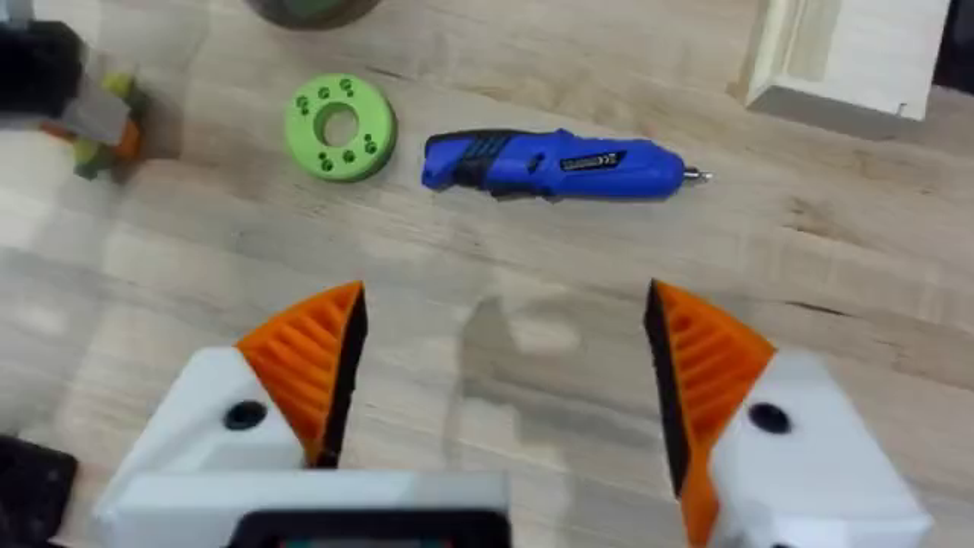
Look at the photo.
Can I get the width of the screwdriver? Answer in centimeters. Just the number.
5.2
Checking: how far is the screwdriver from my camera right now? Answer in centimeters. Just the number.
42.3
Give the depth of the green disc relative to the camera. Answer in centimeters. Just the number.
47.2
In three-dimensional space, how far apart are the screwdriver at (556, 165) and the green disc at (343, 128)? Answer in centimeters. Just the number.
18.6
